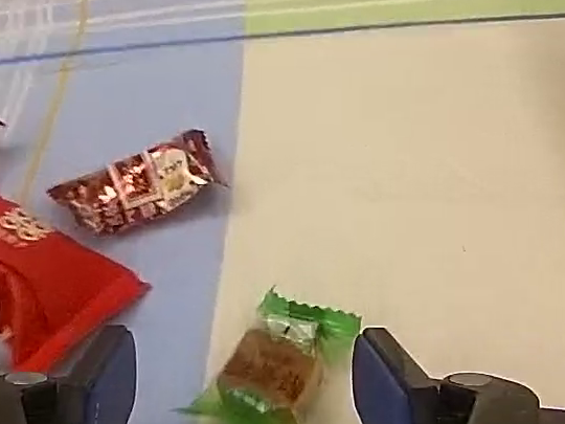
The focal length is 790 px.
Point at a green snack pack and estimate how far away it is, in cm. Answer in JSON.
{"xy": [264, 395], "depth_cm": 17.3}
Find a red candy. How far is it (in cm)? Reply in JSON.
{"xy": [14, 272], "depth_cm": 20.2}
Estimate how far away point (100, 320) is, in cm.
20.7
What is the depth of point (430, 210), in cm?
22.4
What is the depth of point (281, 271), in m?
0.22
